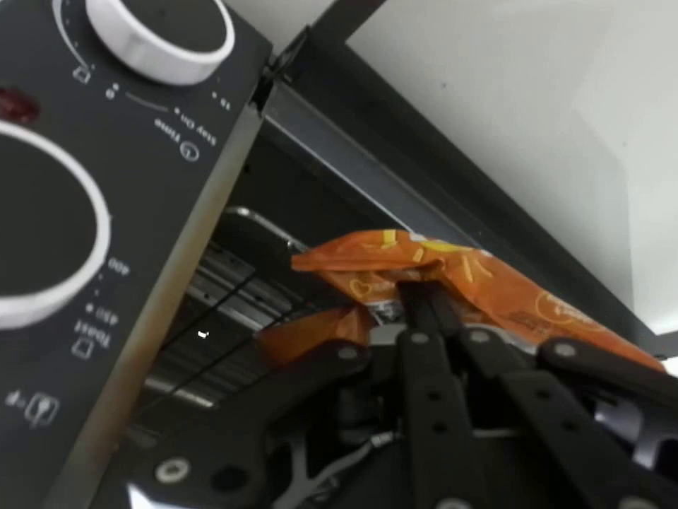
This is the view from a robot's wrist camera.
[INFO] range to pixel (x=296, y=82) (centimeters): 21.1
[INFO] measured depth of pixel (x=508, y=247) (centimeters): 26.3
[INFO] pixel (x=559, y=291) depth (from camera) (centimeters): 28.3
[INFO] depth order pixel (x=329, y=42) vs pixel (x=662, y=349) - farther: pixel (x=662, y=349)
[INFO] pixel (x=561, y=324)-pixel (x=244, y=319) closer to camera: pixel (x=561, y=324)
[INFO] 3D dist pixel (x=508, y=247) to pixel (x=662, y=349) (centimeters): 12.4
